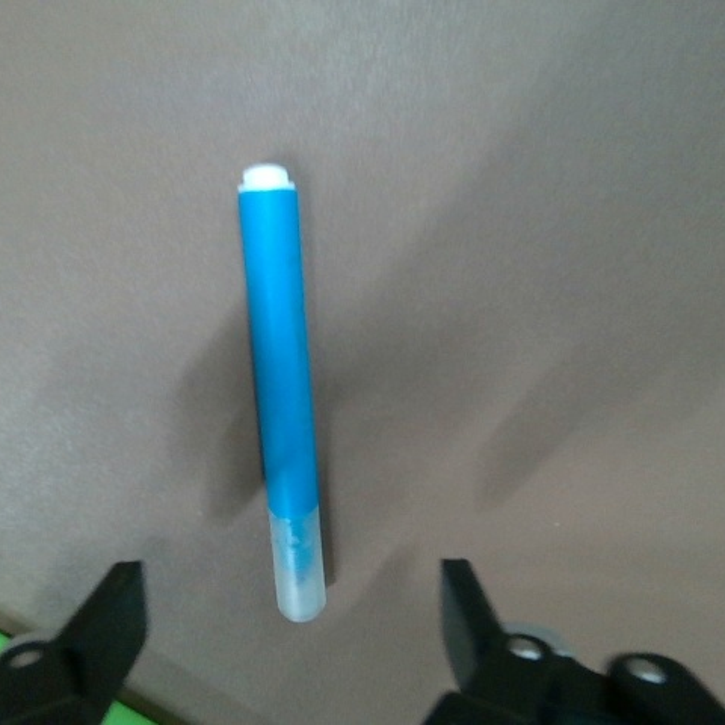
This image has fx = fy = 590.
Q: Which way is the blue marker at [269, 197] from the fingertips, left or right, and how far? In cm, please.
A: That's 0.5 centimeters to the left.
Q: How far vertically does the blue marker at [269, 197] sit from the gripper's forward line, in the gripper's own frame? In cm, please.
A: You need 10.4 centimeters up.
